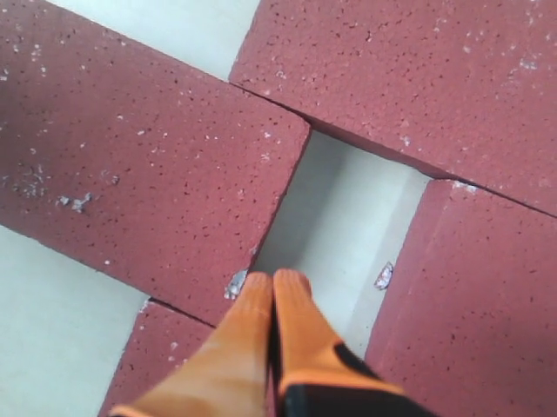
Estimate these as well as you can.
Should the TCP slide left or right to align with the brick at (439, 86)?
right
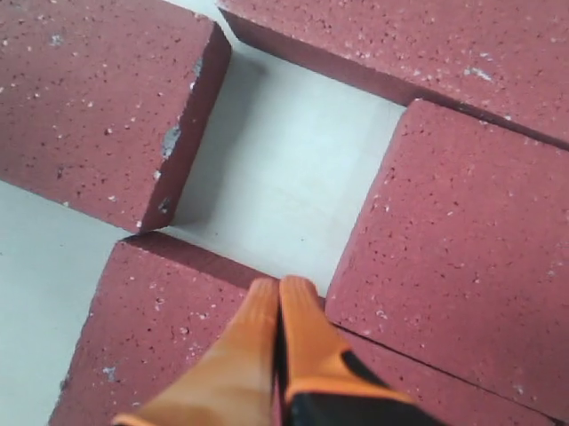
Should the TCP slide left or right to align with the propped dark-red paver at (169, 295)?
left
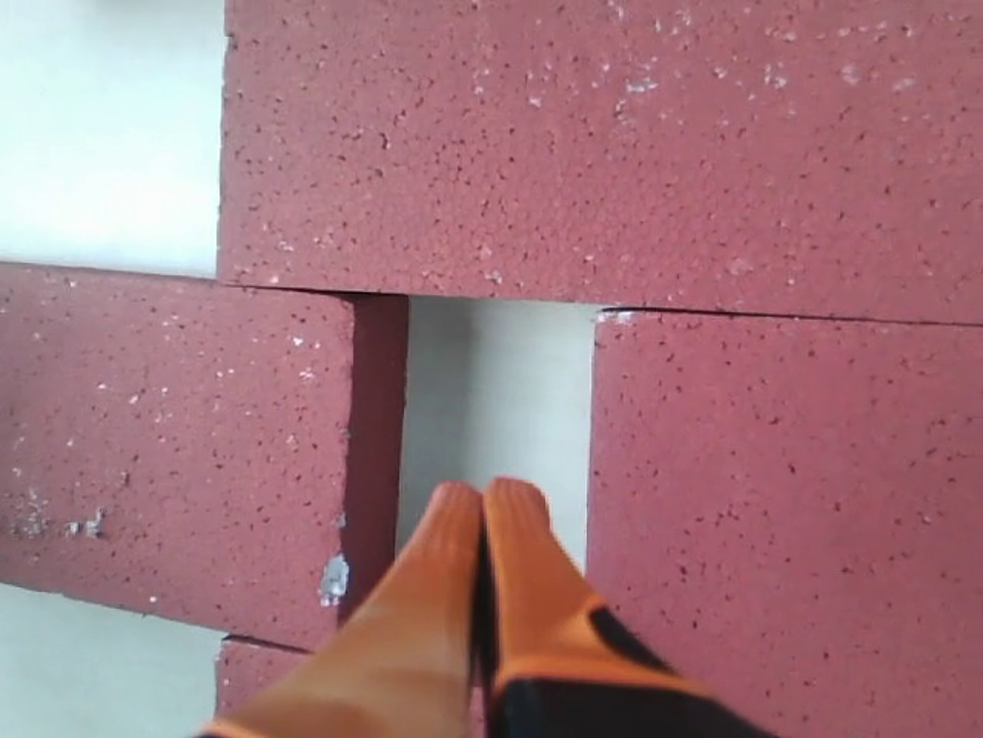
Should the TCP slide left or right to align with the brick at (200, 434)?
left
